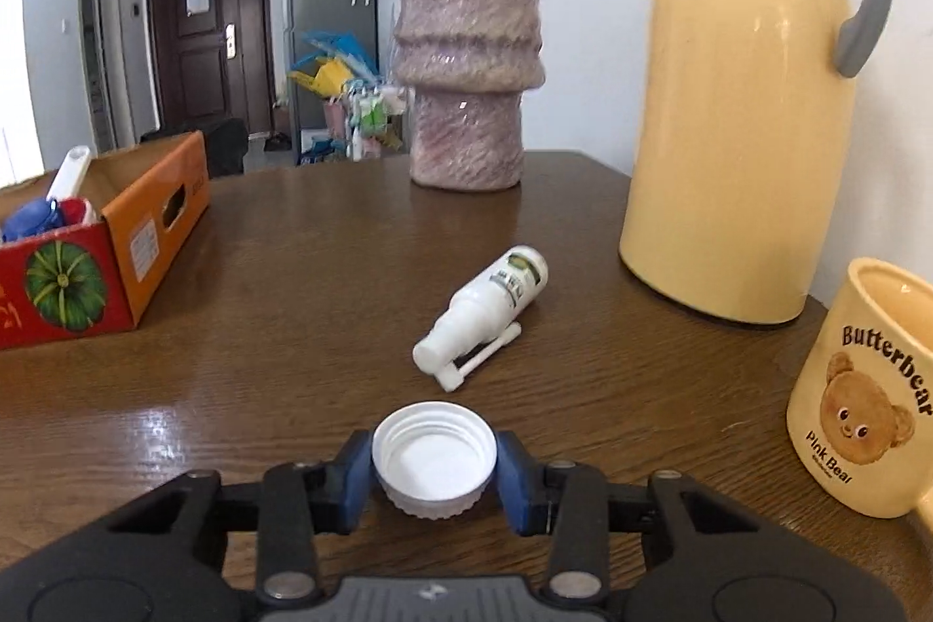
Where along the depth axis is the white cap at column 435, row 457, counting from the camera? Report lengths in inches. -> Roughly 5.3 in from the viewpoint.
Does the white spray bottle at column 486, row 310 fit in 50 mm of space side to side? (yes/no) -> Yes.
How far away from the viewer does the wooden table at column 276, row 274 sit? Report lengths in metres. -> That's 0.300 m.
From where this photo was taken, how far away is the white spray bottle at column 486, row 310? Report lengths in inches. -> Depth: 8.7 in.
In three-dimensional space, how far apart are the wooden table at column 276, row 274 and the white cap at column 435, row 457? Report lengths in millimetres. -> It's about 206 mm.
